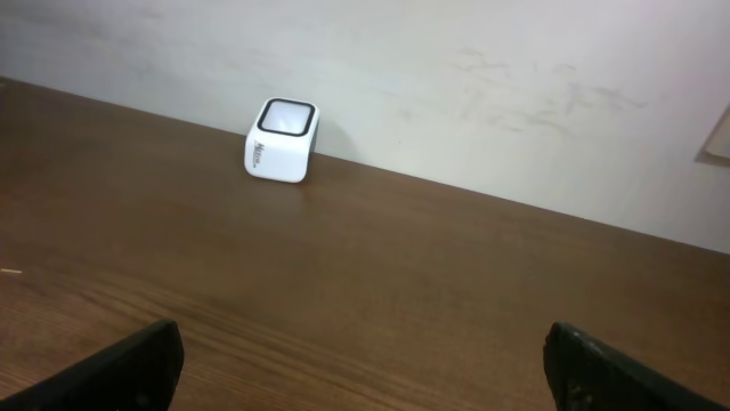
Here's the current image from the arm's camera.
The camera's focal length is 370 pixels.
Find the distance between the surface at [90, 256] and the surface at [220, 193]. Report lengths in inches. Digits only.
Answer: 6.6
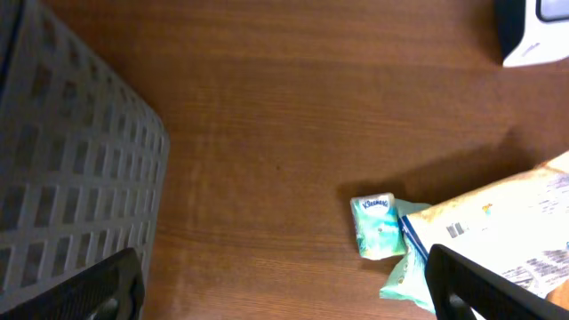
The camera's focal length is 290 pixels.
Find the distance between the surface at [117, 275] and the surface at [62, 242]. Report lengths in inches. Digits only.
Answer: 6.5
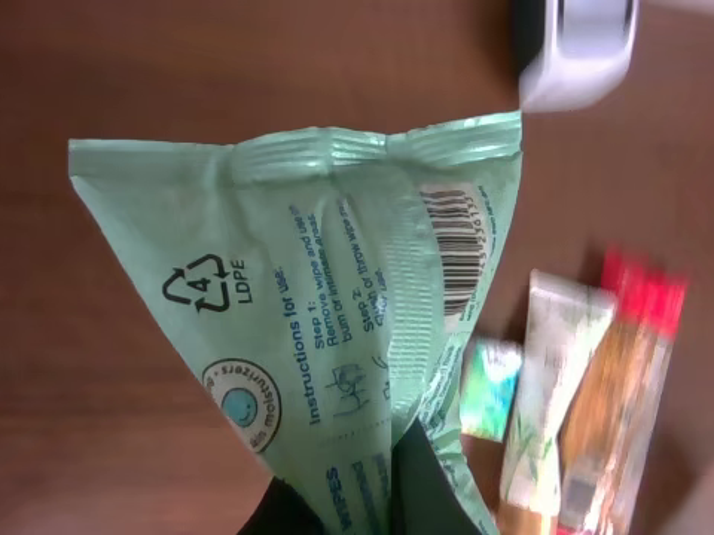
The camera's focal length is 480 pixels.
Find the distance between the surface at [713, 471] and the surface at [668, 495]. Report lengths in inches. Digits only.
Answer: 2.4
